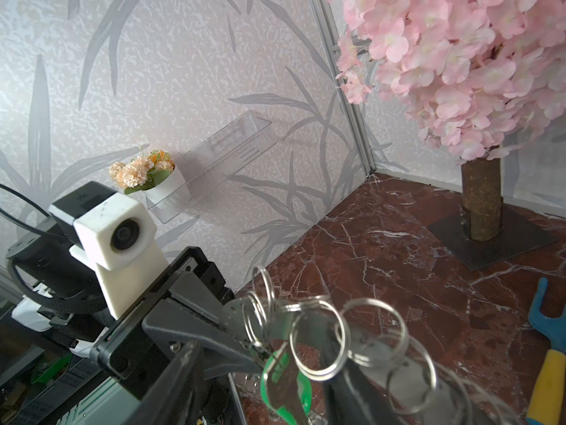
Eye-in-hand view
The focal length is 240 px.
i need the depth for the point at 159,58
53.3 centimeters
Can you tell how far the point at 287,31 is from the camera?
65.0 centimeters
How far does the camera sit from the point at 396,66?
28.9 centimeters
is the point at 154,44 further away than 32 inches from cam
no
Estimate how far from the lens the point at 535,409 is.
33.7 centimeters
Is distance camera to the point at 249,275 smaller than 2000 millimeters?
yes
